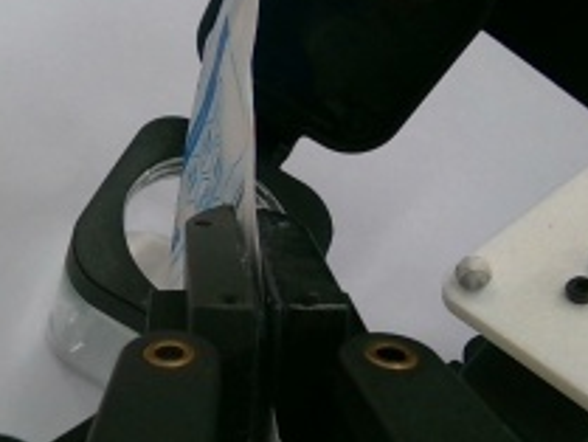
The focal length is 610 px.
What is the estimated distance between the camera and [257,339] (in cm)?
8.4

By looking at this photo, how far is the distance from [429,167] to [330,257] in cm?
10.2

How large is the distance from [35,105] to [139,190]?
0.423 ft

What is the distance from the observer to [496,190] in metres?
0.393

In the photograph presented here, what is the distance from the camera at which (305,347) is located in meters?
0.085

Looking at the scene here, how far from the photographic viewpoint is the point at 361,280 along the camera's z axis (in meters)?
0.313

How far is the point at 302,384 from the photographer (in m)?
0.085

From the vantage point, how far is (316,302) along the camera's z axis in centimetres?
8.5

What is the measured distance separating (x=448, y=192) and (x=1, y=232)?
249 millimetres

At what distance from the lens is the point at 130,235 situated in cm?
18.0

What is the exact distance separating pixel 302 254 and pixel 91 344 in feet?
0.477

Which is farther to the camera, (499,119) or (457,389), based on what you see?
(499,119)

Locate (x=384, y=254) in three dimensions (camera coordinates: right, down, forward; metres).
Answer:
(0.045, 0.018, 0.328)

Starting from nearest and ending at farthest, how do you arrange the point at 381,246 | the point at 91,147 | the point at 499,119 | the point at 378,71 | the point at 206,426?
the point at 206,426 < the point at 378,71 < the point at 91,147 < the point at 381,246 < the point at 499,119

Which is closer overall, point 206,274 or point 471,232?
point 206,274

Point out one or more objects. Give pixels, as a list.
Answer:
- small clear round container (147, 263)

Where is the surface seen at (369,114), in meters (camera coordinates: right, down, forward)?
(0.023, -0.034, 0.206)

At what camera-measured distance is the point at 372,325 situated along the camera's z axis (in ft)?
0.990
